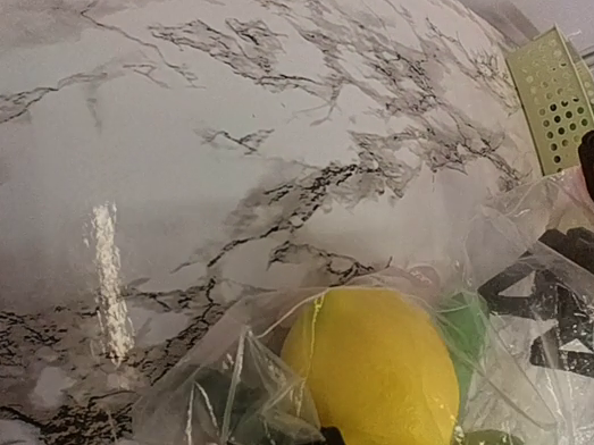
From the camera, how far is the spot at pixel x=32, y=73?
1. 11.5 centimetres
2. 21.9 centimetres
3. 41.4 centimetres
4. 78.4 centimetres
1
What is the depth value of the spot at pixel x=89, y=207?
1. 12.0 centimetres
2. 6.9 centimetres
1
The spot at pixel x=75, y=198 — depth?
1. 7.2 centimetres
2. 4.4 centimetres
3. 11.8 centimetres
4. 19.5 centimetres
3
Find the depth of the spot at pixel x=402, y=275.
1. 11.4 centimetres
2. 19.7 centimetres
2
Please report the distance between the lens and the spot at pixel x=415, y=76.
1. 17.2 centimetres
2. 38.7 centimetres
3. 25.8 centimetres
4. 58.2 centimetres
3
